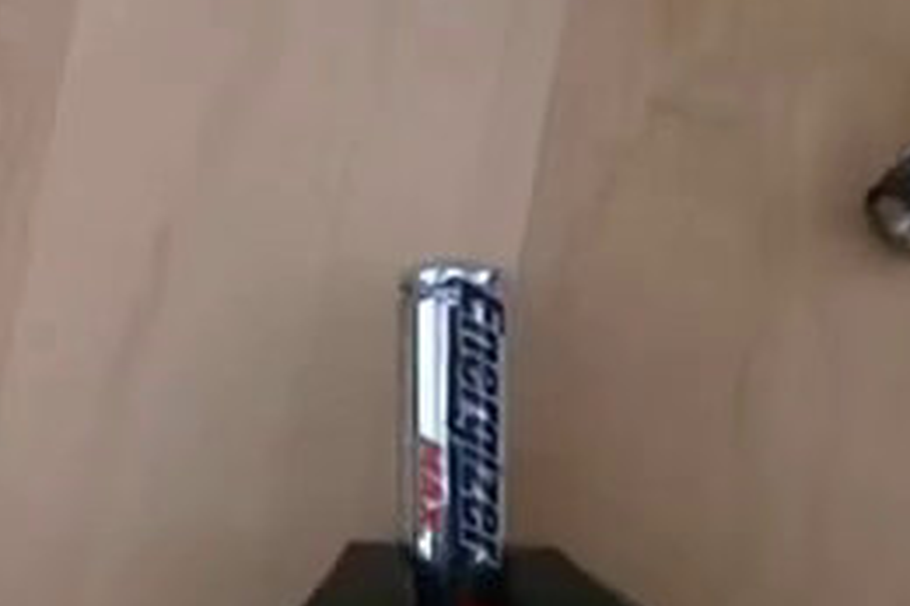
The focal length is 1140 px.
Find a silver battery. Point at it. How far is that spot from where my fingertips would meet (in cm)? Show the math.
Where the fingertips would meet: pixel (479, 589), depth: about 11.0 cm
Silver battery: pixel (453, 292), depth: about 8.2 cm
Forward = object depth - fingertip depth = 8.2 - 11.0 = -2.8 cm
Right of the fingertips: about -0.4 cm
Down from the fingertips: about -2.6 cm
Distance = sqrt(forward^2 + right^2 + down^2) = sqrt((-2.8)^2 + (-0.4)^2 + (-2.6)^2) = 3.8 cm
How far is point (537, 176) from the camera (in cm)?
8.5
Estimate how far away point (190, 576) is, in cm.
8.4
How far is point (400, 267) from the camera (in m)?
0.085
